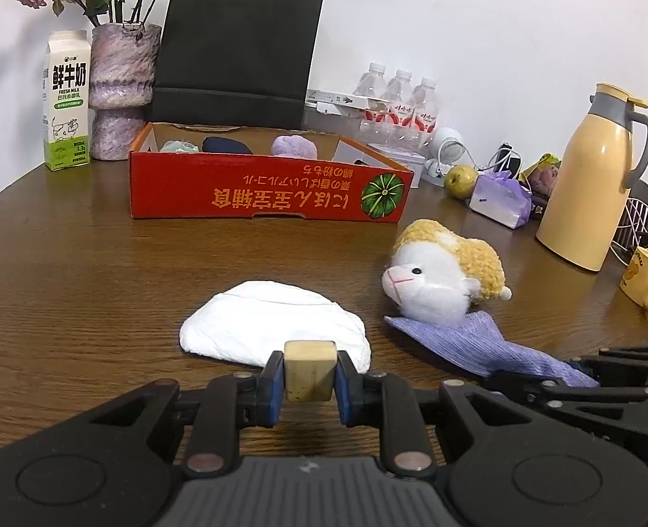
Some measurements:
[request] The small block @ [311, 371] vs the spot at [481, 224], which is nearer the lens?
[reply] small block @ [311, 371]
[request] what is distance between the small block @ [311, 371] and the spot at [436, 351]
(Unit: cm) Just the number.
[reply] 11.4
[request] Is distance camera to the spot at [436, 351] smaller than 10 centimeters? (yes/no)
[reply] no
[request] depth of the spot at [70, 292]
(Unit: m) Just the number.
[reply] 0.210
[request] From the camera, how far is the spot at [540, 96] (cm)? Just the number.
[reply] 76.9
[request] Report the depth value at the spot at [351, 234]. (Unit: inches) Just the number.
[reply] 15.3
